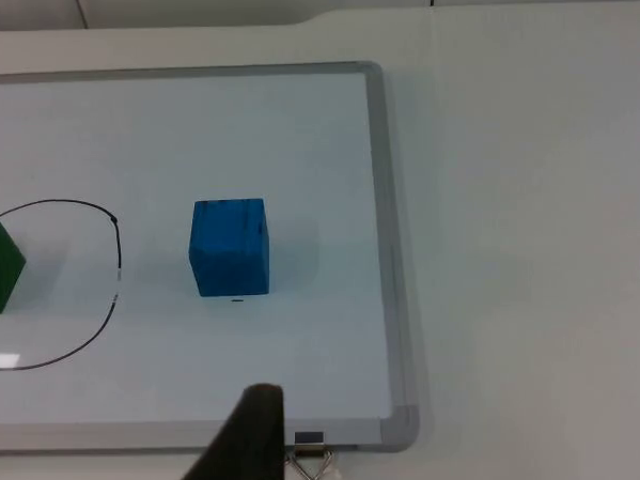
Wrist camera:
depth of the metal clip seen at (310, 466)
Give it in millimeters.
The depth is 384 mm.
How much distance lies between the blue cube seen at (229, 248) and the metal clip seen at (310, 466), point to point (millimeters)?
Looks like 145 mm.
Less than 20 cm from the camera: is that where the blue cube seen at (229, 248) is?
No.
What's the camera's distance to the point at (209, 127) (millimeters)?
Estimated at 586 mm.
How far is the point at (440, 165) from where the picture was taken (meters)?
Maybe 0.548 m.
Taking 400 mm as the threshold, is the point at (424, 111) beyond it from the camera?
Yes.
